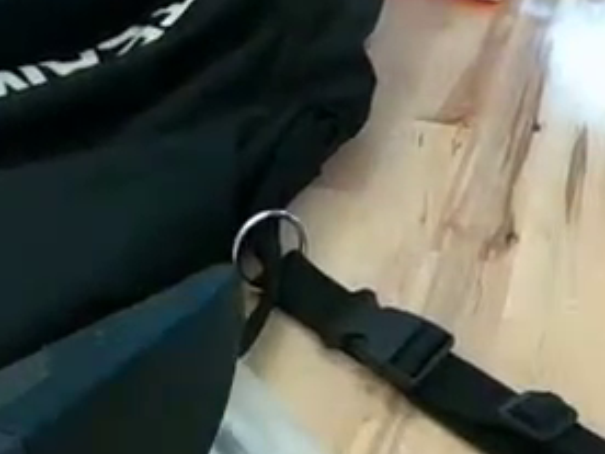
1. Using depth, how far is point (104, 101) from the strap @ (430, 369)?
18.5cm.
2. How much deeper does point (421, 126) sit in the image than point (193, 47)?
7.0cm.
3. Which sits in front relative to the camera, the strap @ (430, 369) or point (104, 101)?
The strap @ (430, 369).
4. Depth check: which is nearer the camera, point (415, 242) or point (189, 259)?
Point (189, 259).
5. How far does point (329, 308) lie from the point of view of this shot?
32.0cm.
6. Kindly provide the distance between point (421, 126) and point (329, 308).
16.0cm.
7. Estimate how far from the lens point (476, 270) is.
33.7cm.
8. Find the real distance, not the image one, between point (415, 242) and point (189, 259).
11.4cm.
